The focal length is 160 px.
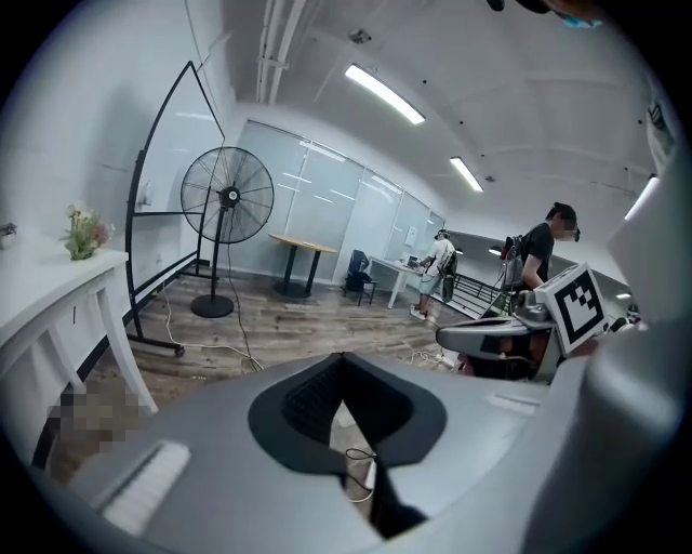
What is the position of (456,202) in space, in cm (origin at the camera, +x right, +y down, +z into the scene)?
(356.9, -225.5, 418.3)

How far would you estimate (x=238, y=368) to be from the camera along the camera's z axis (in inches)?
34.63

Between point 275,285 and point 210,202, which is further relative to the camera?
point 275,285

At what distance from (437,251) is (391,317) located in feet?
4.563

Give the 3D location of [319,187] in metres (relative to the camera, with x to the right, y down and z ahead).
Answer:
(-0.378, -1.541, 2.641)

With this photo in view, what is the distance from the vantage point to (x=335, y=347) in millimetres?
1421

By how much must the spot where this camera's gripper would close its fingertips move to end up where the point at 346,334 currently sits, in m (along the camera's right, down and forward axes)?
(0.049, 0.578, 1.572)

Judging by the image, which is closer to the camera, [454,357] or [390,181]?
[454,357]

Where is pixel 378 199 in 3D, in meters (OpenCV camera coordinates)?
(0.797, -1.610, 3.219)

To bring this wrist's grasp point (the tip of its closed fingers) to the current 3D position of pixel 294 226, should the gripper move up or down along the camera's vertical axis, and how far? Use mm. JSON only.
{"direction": "up", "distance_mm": 897}

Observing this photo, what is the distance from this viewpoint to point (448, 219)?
4457mm

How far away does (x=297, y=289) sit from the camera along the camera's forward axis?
2522 mm

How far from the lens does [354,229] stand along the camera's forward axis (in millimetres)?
3192

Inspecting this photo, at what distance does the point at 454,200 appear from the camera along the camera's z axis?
426.4 centimetres

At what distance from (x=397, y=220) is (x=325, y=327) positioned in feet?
9.889

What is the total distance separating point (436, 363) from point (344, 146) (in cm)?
364.4

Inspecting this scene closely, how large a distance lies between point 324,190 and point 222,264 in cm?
214.9

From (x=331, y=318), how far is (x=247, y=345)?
1040mm

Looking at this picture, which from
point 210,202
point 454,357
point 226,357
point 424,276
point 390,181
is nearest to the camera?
point 226,357

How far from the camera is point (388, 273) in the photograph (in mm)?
3957

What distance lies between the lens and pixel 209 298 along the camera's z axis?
1.416 m

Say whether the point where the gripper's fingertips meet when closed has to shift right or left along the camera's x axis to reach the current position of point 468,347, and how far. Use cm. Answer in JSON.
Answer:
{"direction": "right", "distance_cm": 13.2}

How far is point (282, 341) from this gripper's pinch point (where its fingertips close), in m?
1.381

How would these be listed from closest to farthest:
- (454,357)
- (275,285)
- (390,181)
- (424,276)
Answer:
(454,357) → (275,285) → (424,276) → (390,181)

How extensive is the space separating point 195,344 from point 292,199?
2416mm

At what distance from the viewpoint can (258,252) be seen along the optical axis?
2.552 meters

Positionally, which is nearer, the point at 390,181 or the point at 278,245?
the point at 278,245
